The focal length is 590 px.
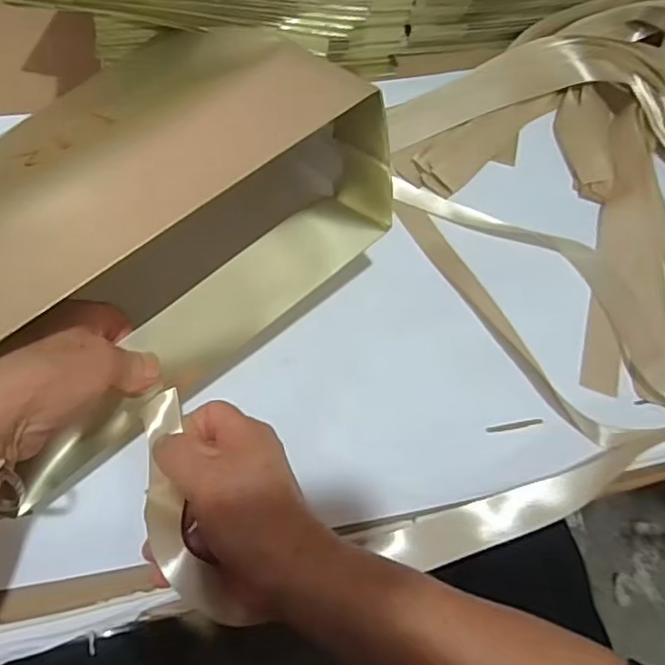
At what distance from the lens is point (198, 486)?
31.6 cm

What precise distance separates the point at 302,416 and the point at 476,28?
18.00 inches

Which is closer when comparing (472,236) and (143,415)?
(143,415)

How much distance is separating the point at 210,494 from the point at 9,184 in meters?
0.217

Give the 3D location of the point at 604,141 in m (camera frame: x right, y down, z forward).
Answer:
(0.252, -0.184, 0.589)

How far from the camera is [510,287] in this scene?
1.678 ft

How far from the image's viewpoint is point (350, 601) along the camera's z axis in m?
0.302

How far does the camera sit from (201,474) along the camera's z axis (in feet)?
1.041

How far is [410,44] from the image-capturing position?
0.609 meters

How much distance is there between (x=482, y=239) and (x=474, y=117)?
14.2cm

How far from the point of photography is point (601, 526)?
3.886ft

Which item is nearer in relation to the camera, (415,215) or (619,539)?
(415,215)

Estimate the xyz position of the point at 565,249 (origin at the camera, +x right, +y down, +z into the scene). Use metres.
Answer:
(0.185, -0.073, 0.518)

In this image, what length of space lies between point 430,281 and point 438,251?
33 millimetres

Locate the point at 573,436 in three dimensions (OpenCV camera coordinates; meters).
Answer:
(0.159, 0.066, 0.455)

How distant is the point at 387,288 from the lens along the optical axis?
1.575 ft

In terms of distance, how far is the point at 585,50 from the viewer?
0.596 m

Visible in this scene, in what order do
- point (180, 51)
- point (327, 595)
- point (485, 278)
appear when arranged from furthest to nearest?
point (485, 278) → point (180, 51) → point (327, 595)

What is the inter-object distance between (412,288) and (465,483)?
0.474 ft

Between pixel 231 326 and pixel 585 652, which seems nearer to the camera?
pixel 585 652

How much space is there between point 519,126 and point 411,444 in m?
0.336

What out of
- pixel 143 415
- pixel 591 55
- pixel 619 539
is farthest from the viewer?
pixel 619 539

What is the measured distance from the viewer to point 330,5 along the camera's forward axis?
46.7 centimetres
